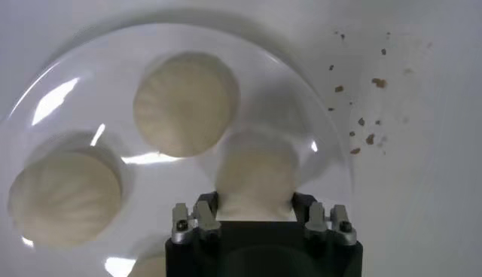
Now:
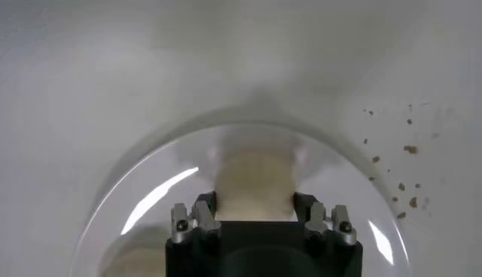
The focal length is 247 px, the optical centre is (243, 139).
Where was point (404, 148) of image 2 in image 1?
[372, 81]
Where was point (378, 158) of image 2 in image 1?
[341, 88]
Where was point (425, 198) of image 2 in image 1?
[384, 136]
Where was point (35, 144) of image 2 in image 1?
out of view
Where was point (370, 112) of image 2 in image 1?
[342, 35]
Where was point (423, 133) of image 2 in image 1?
[395, 66]
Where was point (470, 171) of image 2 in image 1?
[435, 112]
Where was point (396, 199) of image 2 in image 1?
[353, 134]
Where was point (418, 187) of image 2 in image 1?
[378, 123]
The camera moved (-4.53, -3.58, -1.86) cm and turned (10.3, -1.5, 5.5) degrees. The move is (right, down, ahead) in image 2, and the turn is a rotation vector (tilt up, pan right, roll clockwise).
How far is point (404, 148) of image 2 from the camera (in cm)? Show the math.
In image 1: (372, 81)
Lens distortion: small
Corrected for the turn = (372, 81) rotated by (-10.3, 1.5, -5.5) degrees = (372, 114)
Parallax in y = 114 - 148 = -34 px
Pixels from centre = 114 - 139 = -25 px
Depth = (focal length · move down - pixels from centre · move ahead) / parallax = (247 · (-3.58) - (-25) · (-1.86)) / (-34) = (-884.26 - 46.5) / (-34) = -930.76 / (-34) = 27.4 cm
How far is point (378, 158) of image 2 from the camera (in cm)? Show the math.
In image 1: (341, 88)
Lens distortion: small
Corrected for the turn = (341, 88) rotated by (-10.3, 1.5, -5.5) degrees = (343, 123)
Parallax in x = 343 - 378 = -35 px
Pixels from centre = 343 - 243 = 100 px
Depth = (focal length · move right - pixels from centre · move ahead) / parallax = (247 · (-4.53) - 100 · (-1.86)) / (-35) = (-1118.91 - (-186)) / (-35) = -932.91 / (-35) = 26.7 cm
